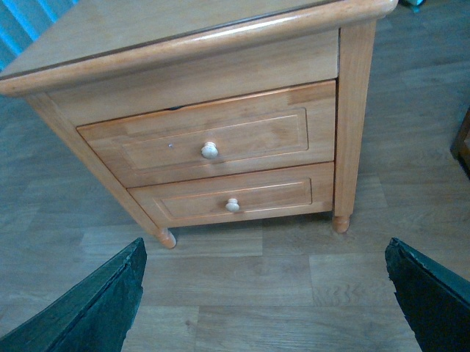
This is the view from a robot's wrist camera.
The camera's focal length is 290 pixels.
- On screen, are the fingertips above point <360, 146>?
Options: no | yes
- no
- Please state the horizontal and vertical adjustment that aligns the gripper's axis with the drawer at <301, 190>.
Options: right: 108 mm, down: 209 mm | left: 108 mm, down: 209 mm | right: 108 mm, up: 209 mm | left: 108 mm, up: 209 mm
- right: 108 mm, down: 209 mm
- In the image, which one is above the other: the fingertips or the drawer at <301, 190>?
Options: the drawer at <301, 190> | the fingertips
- the drawer at <301, 190>
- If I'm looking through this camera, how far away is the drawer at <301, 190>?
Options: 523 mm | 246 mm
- 523 mm
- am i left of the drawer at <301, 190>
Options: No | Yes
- Yes
